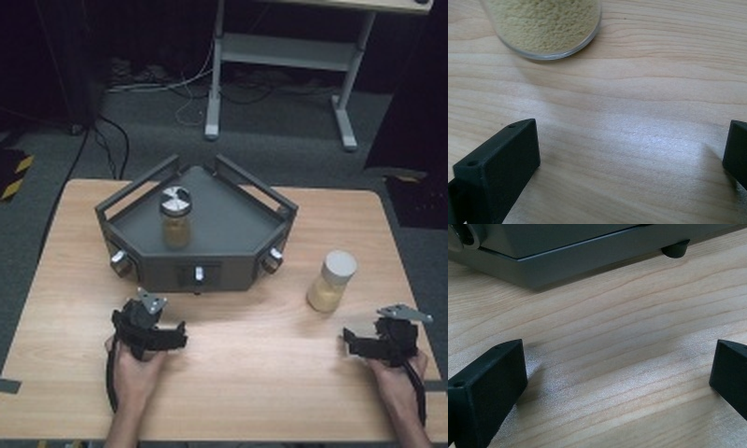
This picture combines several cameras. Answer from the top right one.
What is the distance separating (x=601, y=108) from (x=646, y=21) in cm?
5.2

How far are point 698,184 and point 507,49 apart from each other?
0.296ft

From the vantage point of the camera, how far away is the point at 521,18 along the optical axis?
6.5cm

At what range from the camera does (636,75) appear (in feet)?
0.258

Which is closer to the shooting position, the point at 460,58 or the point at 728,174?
the point at 728,174

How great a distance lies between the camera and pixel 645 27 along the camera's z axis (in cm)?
9.1

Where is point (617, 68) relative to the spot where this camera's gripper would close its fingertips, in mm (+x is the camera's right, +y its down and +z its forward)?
(-9, -24, -31)

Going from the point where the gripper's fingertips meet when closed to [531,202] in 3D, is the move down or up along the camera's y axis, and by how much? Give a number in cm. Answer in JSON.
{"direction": "down", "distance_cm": 2.0}

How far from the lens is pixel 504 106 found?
7.7 cm

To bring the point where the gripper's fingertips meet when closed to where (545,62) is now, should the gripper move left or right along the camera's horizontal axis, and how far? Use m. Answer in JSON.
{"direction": "left", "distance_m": 0.039}

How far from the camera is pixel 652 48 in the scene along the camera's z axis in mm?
85

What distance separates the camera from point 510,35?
0.235 feet

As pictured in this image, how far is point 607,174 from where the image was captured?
2.42 inches

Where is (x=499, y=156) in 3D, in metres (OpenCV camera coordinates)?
(-0.019, 0.009, 0.042)

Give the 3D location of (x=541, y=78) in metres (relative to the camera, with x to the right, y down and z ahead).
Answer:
(-0.021, -0.013, 0.081)

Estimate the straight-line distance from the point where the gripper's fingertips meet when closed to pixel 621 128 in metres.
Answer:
0.044

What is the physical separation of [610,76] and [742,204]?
5.9 cm

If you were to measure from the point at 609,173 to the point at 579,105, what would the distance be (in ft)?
0.087

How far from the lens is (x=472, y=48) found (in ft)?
0.304

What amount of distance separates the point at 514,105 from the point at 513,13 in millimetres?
31

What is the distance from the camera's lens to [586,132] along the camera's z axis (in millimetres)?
69

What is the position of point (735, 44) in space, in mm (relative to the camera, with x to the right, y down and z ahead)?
(60, -30, 84)

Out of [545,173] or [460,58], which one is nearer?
[545,173]
